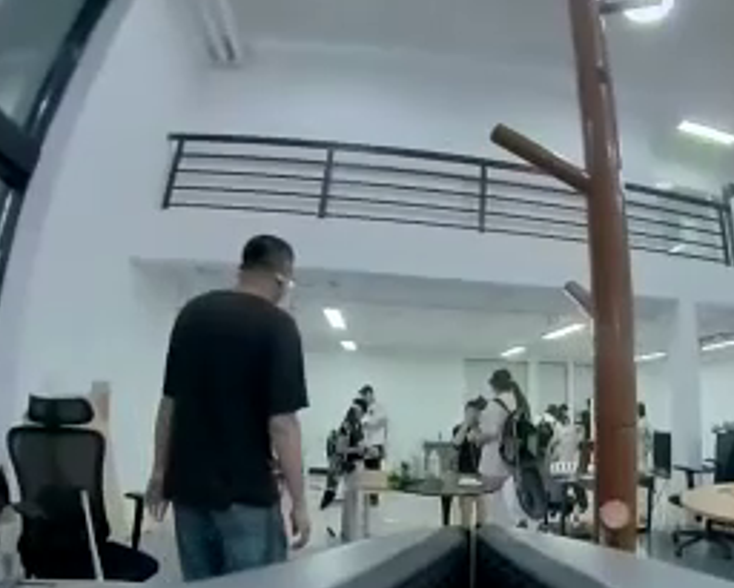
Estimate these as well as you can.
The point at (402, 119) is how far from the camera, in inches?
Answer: 187.8 inches
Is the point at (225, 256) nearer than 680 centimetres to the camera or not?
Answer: yes
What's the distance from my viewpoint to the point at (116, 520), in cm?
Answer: 360.1 centimetres
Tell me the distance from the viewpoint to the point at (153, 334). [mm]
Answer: 4626 millimetres
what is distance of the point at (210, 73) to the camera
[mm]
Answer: 4927 millimetres
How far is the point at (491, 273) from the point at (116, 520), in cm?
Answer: 419.0 centimetres
